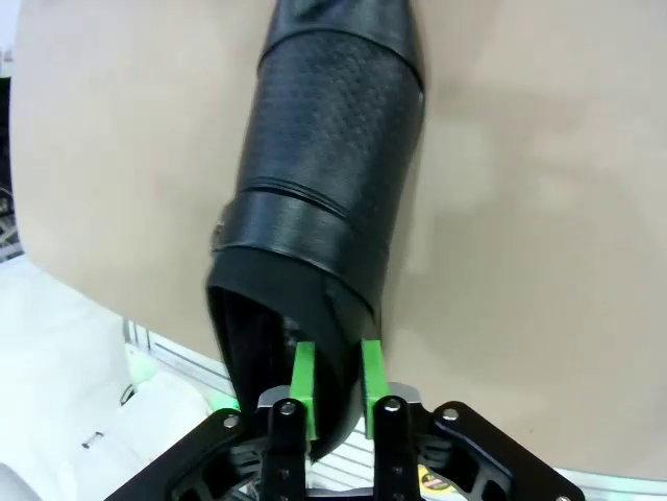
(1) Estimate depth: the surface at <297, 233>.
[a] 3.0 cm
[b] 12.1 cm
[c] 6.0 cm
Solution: [b]
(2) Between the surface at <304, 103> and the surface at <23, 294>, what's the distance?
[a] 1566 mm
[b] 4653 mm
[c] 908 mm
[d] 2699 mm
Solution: [a]
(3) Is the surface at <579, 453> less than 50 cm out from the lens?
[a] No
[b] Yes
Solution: [b]
